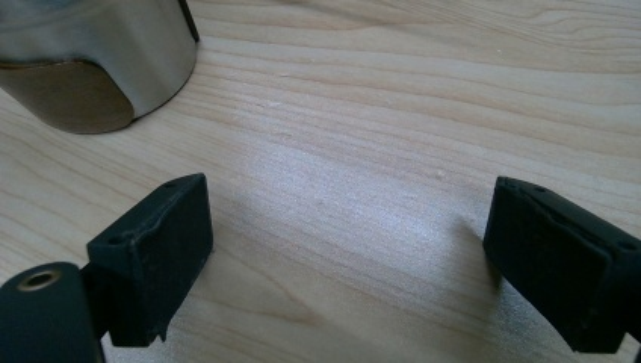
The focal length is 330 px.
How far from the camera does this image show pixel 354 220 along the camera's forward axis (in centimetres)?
10.3

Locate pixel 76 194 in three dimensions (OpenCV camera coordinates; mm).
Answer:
(-80, 4, 107)

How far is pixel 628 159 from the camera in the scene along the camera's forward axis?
11.3cm

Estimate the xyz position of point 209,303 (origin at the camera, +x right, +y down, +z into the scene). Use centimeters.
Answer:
(-3.1, 3.4, 9.2)

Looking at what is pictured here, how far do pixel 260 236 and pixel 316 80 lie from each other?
0.066 metres

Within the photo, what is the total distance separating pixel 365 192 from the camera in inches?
4.23

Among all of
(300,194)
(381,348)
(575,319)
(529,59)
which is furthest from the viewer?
(529,59)

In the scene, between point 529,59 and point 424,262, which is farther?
point 529,59

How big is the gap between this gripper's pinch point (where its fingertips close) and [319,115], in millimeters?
33

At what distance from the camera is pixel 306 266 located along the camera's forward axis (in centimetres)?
9.7

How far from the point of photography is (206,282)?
0.311 feet

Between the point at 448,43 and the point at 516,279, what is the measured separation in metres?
0.102

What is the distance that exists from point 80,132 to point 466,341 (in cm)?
14.1

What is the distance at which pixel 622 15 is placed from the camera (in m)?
0.147

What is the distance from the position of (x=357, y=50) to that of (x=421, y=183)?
0.064 meters

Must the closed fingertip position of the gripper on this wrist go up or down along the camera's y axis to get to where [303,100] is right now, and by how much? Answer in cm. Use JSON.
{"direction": "up", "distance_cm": 3.7}

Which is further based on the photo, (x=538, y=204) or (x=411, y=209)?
(x=411, y=209)

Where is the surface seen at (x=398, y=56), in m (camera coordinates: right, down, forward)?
(0.032, -0.051, 0.135)

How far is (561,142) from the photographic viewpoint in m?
0.116

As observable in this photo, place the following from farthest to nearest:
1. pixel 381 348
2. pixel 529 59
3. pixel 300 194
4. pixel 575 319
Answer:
pixel 529 59 → pixel 300 194 → pixel 381 348 → pixel 575 319

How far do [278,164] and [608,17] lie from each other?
0.531 feet

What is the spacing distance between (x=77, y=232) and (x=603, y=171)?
0.569 ft

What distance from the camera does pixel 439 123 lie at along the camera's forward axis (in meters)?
0.120

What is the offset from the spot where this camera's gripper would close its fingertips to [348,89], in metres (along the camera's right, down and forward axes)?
(0.002, -0.042, 0.015)

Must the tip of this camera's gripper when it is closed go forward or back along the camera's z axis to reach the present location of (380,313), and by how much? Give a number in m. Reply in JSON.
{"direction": "back", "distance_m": 0.022}

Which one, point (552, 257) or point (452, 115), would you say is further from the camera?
point (452, 115)

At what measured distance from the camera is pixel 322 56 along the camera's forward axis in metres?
0.135
